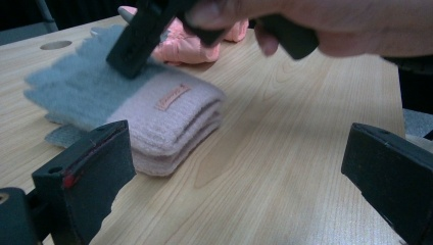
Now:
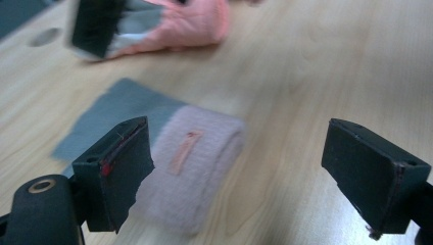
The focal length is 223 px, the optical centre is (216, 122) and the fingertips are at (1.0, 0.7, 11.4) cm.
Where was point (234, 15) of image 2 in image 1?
[225, 51]
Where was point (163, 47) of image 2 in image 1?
[165, 61]
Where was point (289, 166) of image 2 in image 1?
[257, 145]
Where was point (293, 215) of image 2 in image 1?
[257, 177]
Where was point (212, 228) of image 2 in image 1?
[182, 181]
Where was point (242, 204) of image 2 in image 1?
[212, 167]
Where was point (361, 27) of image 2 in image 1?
[322, 69]
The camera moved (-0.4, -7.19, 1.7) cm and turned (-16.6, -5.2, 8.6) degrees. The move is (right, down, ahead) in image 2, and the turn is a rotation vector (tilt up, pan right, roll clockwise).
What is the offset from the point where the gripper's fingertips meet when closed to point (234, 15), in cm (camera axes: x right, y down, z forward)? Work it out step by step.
Match in image 1: (225, 51)
Lens distortion: small
With the camera's turn undone = (225, 51) rotated by (16.6, 5.2, -8.6) degrees = (231, -33)
Parallax in y = -33 − 15 = -48 px
Pixels from centre = -33 − 122 = -155 px
Depth = (focal length × move down − pixels from centre × move ahead) ÷ parallax = (223 × (-7.19) − (-155) × 1.7) ÷ (-48) = (-1603.37 − (-263.5)) ÷ (-48) = -1339.87 ÷ (-48) = 27.9 cm
Right of the camera = (x − centre x) × depth ÷ focal length = (234 − 216) × 27.9 ÷ 223 = 2.3 cm
Down from the camera = (y − centre y) × depth ÷ focal length = (15 − 122) × 27.9 ÷ 223 = -13.4 cm
Offset = (right, down, depth) − fingertips = (2.3, -13.4, 27.9) − (1.0, 0.7, 11.4) = (1.3, -14.1, 16.5) cm
If I closed now, would that point be between the fingertips? no
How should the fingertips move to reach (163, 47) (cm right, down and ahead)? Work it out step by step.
Match in image 1: (165, 61)
Lens distortion: small
With the camera's turn undone = (165, 61) rotated by (16.6, 5.2, -8.6) degrees = (166, -6)
Parallax in y = -6 − 47 = -53 px
Pixels from centre = -6 − 122 = -128 px
Depth = (focal length × move down − pixels from centre × move ahead) ÷ parallax = (223 × (-7.19) − (-128) × 1.7) ÷ (-53) = (-1603.37 − (-217.6)) ÷ (-53) = -1385.77 ÷ (-53) = 26.1 cm
Right of the camera ≈ -6.2 cm
Down from the camera ≈ -8.9 cm
Offset = (right, down, depth) − fingertips = (-6.2, -8.9, 26.1) − (1.0, 0.7, 11.4) = (-7.2, -9.6, 14.7) cm
If I closed now, would that point be between the fingertips? no
